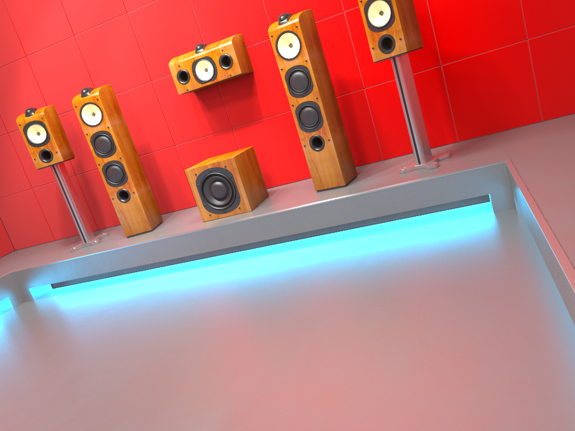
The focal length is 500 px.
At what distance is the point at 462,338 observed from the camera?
157 centimetres

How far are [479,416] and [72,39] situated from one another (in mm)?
3792

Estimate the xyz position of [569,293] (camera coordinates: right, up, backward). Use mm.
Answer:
(720, -199, -1274)

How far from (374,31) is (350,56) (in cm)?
59

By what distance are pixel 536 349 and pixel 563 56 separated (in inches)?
86.7

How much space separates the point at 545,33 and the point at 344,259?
71.3 inches

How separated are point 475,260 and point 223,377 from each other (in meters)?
1.13

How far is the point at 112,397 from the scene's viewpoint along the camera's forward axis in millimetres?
1901

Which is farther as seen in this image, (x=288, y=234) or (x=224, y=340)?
(x=288, y=234)

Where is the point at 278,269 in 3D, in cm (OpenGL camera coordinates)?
(-5, -29, -271)

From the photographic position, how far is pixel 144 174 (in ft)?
11.9

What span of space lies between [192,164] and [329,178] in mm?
1305

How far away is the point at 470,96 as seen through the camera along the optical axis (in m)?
3.13

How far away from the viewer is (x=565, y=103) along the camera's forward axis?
3.00 meters

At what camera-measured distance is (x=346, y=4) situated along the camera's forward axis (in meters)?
3.17

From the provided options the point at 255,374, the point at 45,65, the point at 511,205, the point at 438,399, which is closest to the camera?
the point at 438,399

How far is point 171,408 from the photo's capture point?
5.57ft

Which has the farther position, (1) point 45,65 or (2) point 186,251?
(1) point 45,65

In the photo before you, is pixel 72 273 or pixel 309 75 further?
pixel 72 273

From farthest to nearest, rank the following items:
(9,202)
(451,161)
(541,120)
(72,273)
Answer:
(9,202), (72,273), (541,120), (451,161)

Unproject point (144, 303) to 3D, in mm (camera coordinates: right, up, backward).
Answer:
(-819, -505, -2844)

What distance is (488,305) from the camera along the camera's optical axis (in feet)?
5.63

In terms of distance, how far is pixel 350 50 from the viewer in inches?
128
